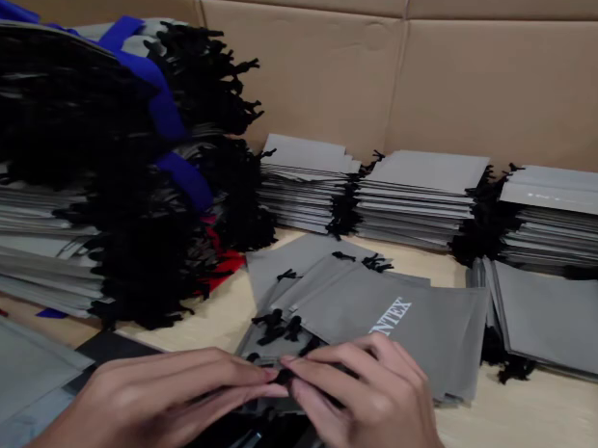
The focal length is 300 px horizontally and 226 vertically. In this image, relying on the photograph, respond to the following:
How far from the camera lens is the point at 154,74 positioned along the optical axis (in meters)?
0.295

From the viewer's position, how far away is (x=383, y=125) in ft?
2.134

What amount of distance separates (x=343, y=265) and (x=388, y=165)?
264mm

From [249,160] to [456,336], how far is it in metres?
0.396

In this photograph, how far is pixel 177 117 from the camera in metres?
0.326

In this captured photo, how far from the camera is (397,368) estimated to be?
0.219m

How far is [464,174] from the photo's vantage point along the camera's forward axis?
471 millimetres

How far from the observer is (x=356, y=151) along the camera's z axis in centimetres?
70.7

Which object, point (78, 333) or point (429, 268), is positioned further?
point (429, 268)

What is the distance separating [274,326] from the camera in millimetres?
302

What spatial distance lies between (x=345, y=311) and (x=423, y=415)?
0.148 metres

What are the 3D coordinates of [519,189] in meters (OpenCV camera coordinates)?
(0.353, -0.075, 0.434)

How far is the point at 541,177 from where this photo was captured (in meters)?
0.459

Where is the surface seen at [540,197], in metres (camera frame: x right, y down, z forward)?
(0.363, -0.054, 0.400)

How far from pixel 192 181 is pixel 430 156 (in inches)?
16.62

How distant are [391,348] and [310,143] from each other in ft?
1.941

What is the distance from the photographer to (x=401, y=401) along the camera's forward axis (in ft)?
0.631

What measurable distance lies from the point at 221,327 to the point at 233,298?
2.21 inches

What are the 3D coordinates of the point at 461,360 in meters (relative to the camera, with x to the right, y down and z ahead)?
(0.155, 0.175, 0.263)
